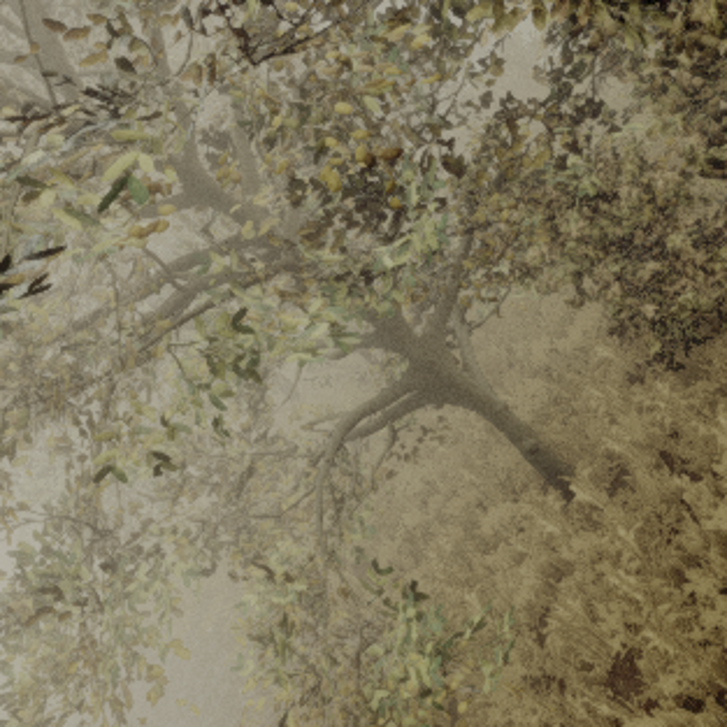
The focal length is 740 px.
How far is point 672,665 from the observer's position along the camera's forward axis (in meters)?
6.10

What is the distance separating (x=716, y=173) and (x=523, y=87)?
18.6 meters

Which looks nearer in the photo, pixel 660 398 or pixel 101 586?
pixel 101 586

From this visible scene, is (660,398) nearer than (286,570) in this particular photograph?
No

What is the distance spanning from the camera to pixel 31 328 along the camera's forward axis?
4.93 m

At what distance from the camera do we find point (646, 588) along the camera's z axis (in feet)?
20.6

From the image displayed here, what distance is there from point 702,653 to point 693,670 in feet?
0.82

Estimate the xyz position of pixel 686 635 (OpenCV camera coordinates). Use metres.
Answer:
(2.34, 1.93, 5.87)

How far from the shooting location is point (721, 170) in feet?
19.5

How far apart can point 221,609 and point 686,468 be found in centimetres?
1126

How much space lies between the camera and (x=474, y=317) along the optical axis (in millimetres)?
13916

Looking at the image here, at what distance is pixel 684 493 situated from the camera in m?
7.11

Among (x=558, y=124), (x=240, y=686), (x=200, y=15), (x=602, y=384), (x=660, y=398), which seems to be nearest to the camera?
(x=200, y=15)

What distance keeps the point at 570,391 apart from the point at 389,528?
11.5 feet

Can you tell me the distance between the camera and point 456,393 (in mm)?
8063

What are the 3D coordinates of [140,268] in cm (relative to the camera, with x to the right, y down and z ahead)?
(-139, -61, 448)

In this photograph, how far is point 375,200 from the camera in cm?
507

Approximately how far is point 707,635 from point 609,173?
12.4 feet

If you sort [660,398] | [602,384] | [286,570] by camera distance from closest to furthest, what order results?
1. [286,570]
2. [660,398]
3. [602,384]

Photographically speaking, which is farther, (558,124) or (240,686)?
(240,686)

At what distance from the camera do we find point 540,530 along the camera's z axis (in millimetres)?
8279

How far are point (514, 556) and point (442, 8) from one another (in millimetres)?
6222

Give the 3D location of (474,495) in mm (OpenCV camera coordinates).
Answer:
(1361, 1571, 9638)
